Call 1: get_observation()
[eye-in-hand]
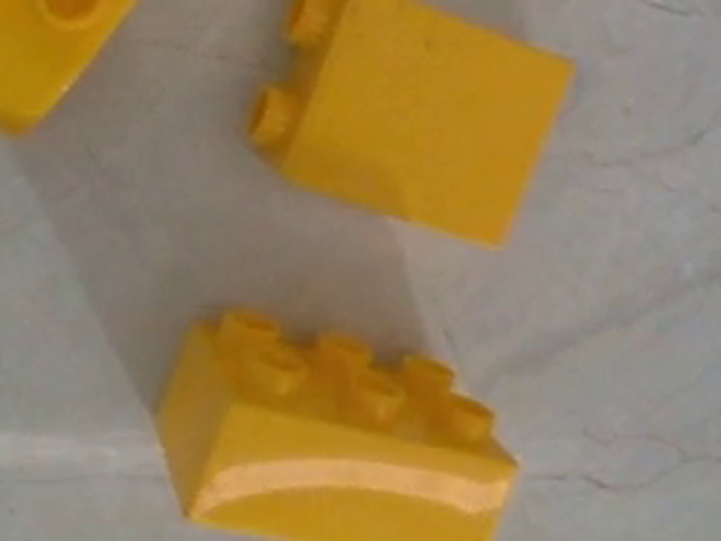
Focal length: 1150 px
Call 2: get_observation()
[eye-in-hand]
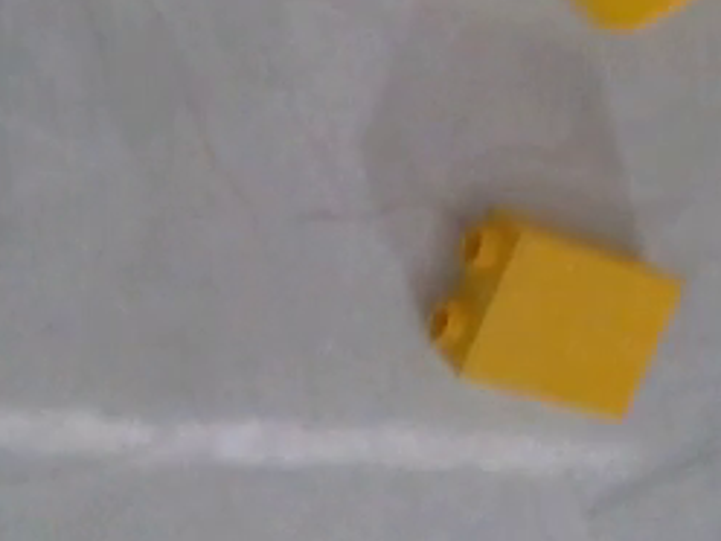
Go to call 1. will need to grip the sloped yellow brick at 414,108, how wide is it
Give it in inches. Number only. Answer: 1.6
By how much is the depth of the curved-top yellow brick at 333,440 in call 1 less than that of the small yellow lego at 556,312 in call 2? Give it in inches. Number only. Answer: 2.3
